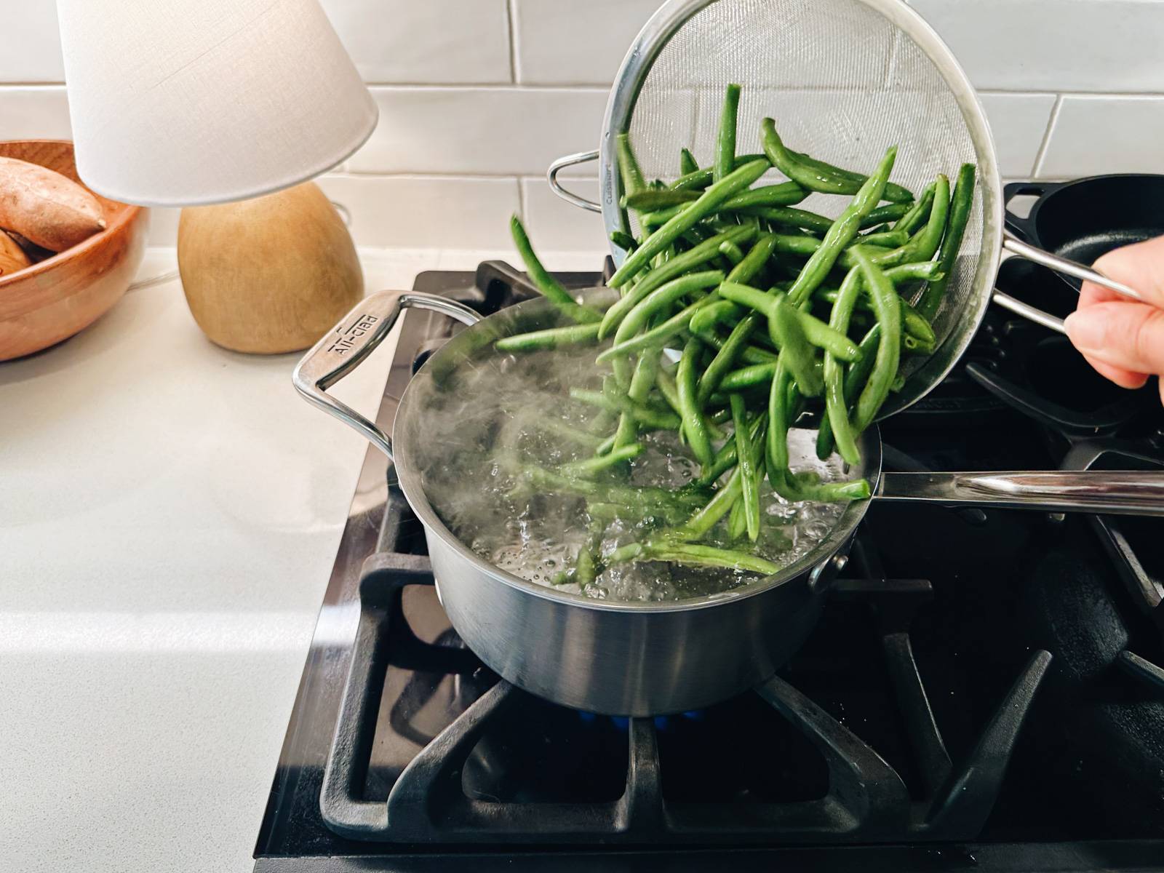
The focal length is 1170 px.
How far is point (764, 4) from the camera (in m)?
0.659
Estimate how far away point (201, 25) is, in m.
0.627
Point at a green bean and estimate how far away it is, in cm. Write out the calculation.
Position in the image: (837, 376)
Opposite edges: (842, 455), (849, 271)
Apparent span = √((849 - 842)² + (455 - 271)²) = 184 px
True span ≈ 7.9 cm
Distance from the camera = focal length × true span / apparent span = 1170 × 7.9 / 184 = 50.2 cm
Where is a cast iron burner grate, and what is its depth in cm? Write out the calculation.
Position in the image: (640, 796)
Opposite edges: (337, 732), (1007, 762)
Apparent span = √((1007 - 337)² + (762 - 732)²) = 671 px
True span ≈ 28.8 cm
Distance from the camera = focal length × true span / apparent span = 1170 × 28.8 / 671 = 50.2 cm
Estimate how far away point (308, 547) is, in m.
0.643
